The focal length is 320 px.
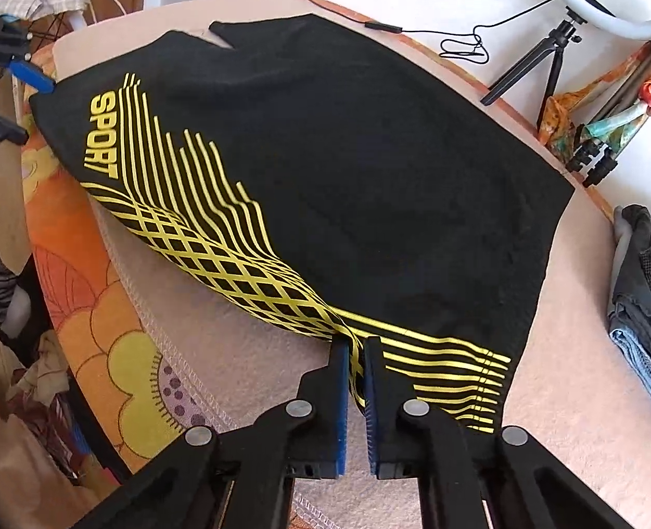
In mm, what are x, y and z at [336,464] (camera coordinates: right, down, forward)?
(2, 45, 62)

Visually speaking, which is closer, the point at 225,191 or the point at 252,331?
the point at 252,331

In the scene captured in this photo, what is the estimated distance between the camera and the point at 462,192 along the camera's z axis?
22.7 cm

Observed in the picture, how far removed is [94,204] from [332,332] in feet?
0.538

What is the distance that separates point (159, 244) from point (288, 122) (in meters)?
0.139

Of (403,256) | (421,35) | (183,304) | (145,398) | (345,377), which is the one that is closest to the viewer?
(345,377)

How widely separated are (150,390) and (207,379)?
0.096ft

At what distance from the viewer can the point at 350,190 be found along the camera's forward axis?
0.203 m

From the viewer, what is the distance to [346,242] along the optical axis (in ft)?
0.591

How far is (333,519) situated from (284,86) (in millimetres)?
304

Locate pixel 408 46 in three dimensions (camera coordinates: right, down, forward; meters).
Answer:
(0.136, -0.380, 0.451)

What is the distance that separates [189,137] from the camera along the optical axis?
199mm

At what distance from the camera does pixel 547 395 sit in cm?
16.6

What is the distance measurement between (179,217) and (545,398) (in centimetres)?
25.7

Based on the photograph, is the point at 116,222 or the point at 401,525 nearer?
the point at 401,525

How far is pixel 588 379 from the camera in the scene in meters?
0.183

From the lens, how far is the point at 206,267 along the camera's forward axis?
13.7 cm

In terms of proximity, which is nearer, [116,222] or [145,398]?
[145,398]

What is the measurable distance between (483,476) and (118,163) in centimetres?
24.3

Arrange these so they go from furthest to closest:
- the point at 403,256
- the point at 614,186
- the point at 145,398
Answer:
the point at 614,186
the point at 403,256
the point at 145,398

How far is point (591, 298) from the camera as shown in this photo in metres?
0.235

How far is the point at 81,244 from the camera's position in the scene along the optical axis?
0.146 m

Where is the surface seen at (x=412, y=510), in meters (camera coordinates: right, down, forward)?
(0.039, 0.119, 0.117)
